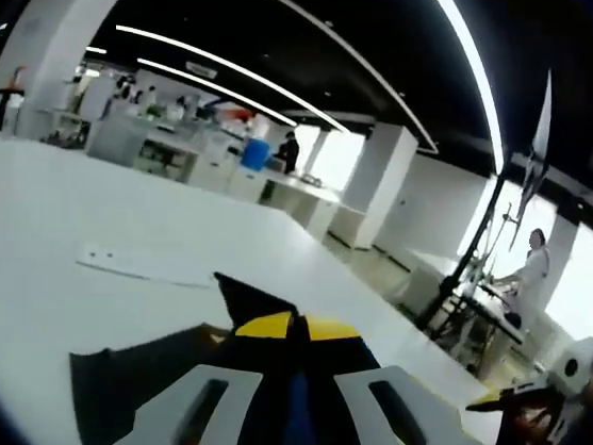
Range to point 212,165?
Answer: Close to 2.06 meters.
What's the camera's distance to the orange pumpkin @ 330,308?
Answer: I don't see an orange pumpkin.
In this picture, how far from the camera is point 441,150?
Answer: Somewhere near 4.11 meters.
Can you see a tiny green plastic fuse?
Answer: No
